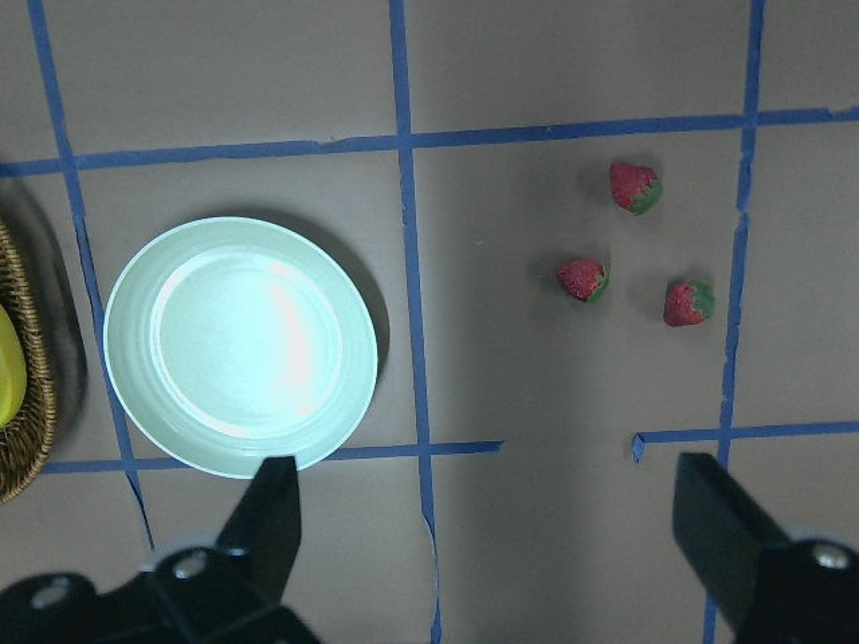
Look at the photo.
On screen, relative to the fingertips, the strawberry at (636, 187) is higher.
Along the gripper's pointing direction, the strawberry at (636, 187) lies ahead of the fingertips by 28.0 cm.
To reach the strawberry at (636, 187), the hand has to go right.
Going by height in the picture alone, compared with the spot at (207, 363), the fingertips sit lower.
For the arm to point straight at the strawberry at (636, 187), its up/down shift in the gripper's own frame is 7.1 cm up.
